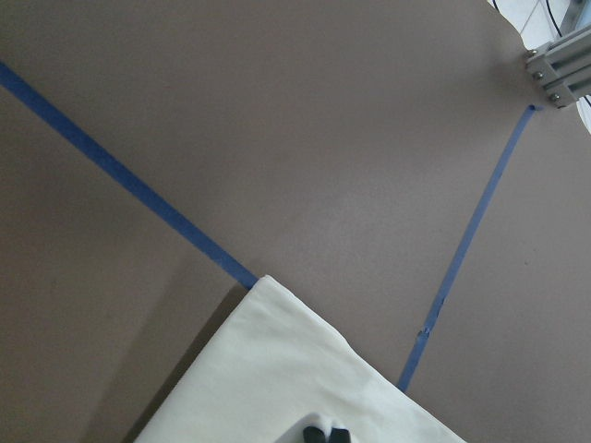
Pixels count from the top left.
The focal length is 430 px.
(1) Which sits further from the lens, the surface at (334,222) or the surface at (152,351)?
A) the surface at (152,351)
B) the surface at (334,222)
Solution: B
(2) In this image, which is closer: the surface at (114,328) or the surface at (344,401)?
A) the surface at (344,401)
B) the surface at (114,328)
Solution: B
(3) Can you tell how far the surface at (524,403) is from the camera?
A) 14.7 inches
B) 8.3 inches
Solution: A
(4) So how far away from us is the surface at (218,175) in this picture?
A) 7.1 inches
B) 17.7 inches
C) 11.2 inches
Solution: C
